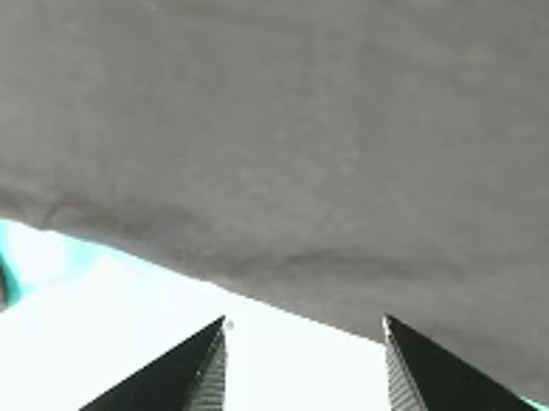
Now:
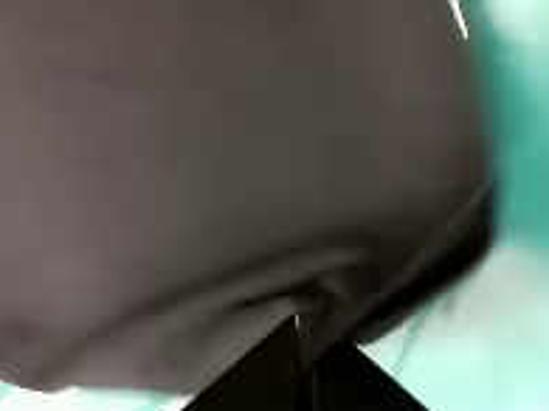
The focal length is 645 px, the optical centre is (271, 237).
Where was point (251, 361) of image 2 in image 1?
on the gripper
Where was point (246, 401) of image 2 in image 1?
on the gripper
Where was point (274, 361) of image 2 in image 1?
on the gripper
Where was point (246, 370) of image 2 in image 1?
on the gripper
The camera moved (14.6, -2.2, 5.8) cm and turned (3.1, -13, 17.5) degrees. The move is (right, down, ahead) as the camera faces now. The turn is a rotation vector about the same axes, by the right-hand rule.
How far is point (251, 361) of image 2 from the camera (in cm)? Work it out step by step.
Match in image 1: it moves with the camera, so can't triangulate
Depth ≈ 13.7 cm
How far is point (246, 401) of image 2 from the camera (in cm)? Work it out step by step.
Match in image 1: it moves with the camera, so can't triangulate
Depth ≈ 11.8 cm
